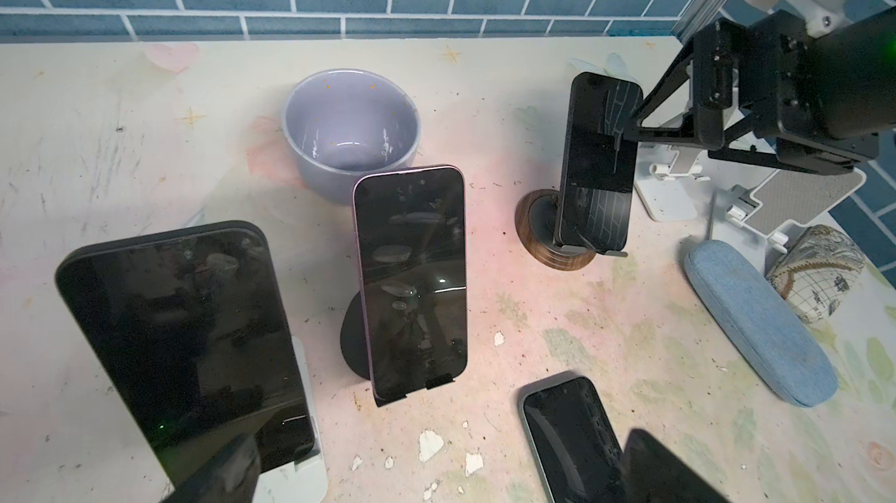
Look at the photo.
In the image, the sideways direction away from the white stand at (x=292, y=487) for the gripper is right.
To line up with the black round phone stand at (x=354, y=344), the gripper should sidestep left.
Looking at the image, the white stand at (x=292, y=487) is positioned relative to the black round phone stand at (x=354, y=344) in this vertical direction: down.
